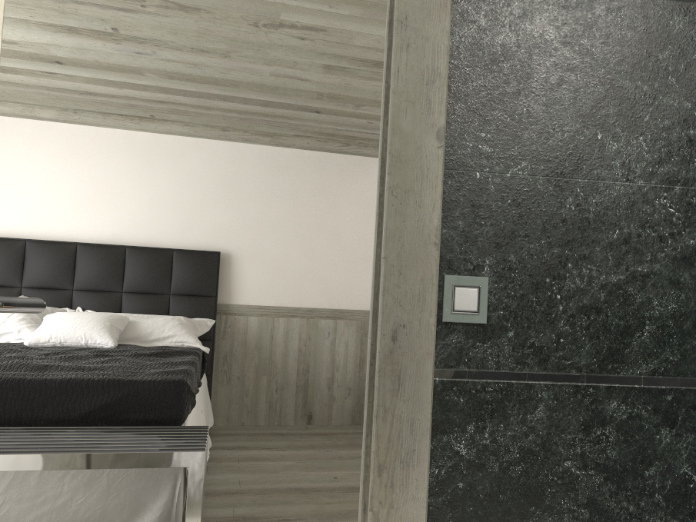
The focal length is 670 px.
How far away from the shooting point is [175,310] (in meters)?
6.32

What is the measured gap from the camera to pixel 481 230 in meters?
1.84

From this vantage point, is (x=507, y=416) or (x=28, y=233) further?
(x=28, y=233)

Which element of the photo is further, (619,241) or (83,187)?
(83,187)

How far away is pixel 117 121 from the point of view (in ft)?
20.9

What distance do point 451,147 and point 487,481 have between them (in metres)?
0.93

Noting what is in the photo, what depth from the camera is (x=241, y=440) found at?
588cm

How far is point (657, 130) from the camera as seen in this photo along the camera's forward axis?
1.85m

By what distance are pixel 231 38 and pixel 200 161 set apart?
98.0 inches

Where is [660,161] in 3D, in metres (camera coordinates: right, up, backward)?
(0.90, 0.29, -1.85)

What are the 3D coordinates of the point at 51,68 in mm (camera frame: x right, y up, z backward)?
(-2097, 1375, -5131)

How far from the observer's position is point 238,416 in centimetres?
652

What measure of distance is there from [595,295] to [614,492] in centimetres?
55

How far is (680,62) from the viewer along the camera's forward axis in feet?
6.12

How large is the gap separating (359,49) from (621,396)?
9.81 feet

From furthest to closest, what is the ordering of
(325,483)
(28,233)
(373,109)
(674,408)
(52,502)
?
(28,233)
(373,109)
(325,483)
(52,502)
(674,408)

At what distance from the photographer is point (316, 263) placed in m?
6.71

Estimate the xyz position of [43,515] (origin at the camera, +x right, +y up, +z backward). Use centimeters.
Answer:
(-146, -123, -344)

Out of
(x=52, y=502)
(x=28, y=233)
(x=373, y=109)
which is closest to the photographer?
(x=52, y=502)

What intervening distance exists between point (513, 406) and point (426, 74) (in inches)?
37.3

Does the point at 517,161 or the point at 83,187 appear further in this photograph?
the point at 83,187

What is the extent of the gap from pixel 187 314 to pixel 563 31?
16.5 ft

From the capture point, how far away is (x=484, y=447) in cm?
181
